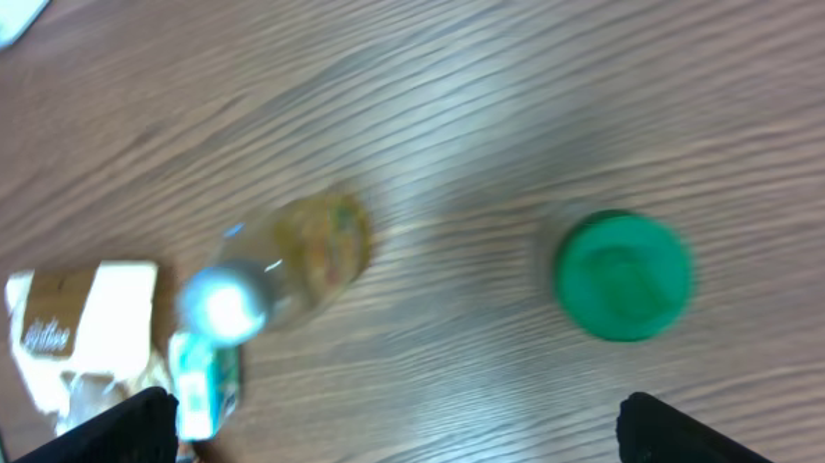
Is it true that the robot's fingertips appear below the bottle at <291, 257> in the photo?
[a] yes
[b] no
a
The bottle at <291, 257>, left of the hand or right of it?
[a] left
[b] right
a
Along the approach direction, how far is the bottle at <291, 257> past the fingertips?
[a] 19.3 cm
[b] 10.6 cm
b
